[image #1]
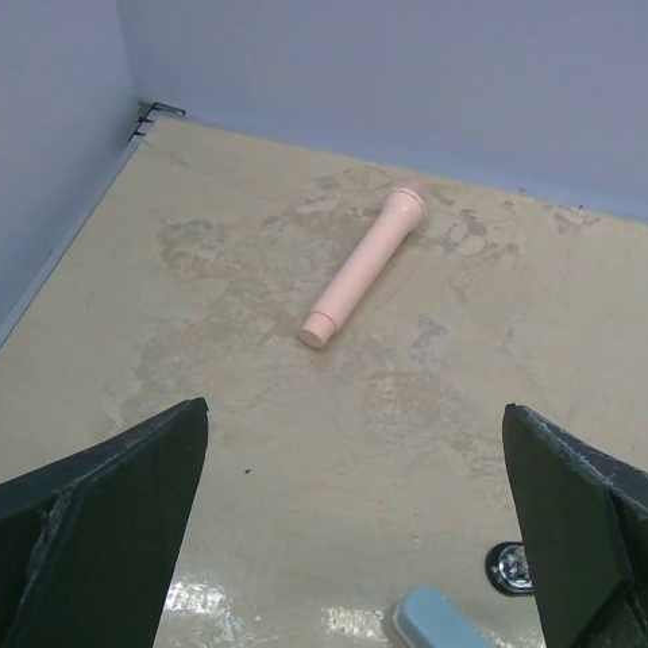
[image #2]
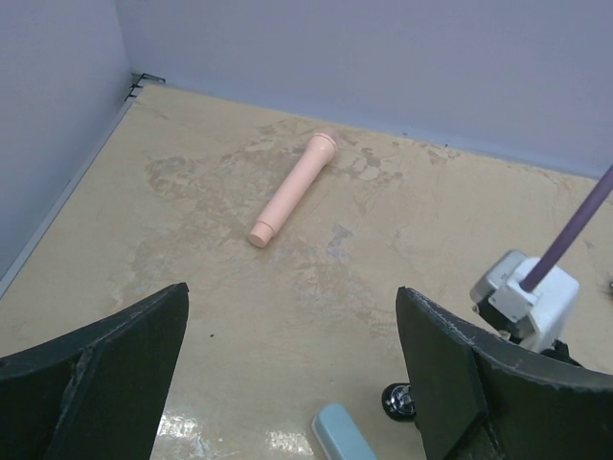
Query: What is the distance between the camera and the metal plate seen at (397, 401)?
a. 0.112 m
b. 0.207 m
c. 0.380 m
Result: c. 0.380 m
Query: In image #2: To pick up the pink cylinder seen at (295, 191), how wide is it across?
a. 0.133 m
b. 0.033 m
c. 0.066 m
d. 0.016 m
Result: b. 0.033 m
